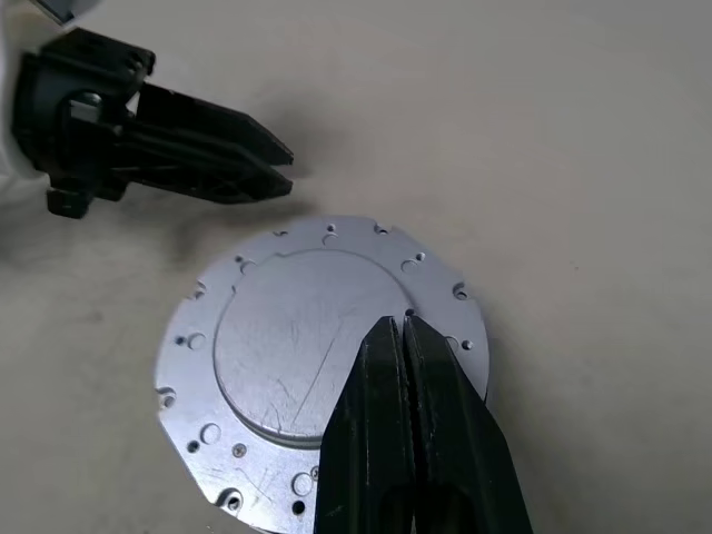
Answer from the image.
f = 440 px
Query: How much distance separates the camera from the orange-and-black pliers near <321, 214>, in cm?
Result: The camera can't see the orange-and-black pliers from here.
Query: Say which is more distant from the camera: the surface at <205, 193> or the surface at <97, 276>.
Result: The surface at <97, 276>
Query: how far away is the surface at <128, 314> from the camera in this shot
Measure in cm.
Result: 18.5 centimeters
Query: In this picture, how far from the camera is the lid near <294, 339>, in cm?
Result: 10.7 centimeters
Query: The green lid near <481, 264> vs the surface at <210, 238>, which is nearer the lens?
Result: I don't see any green lid in this image.
